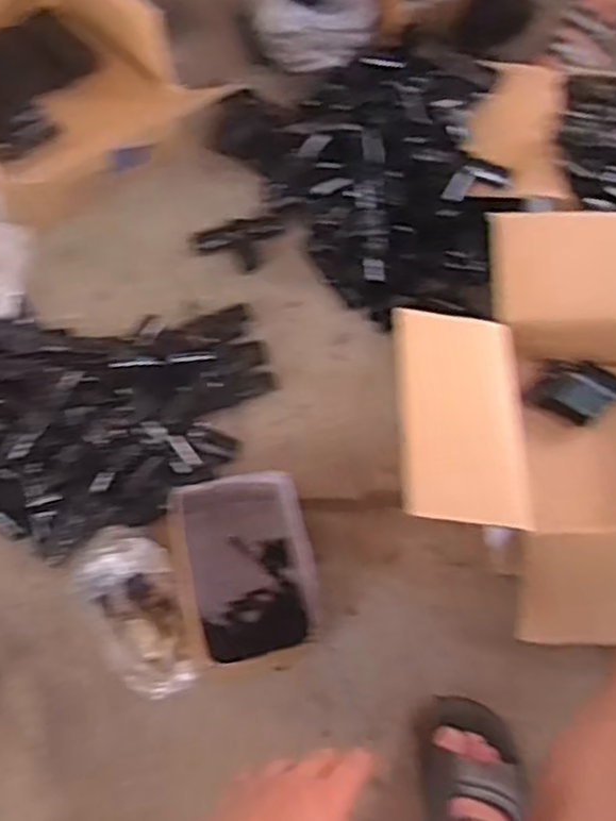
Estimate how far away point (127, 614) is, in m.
0.78
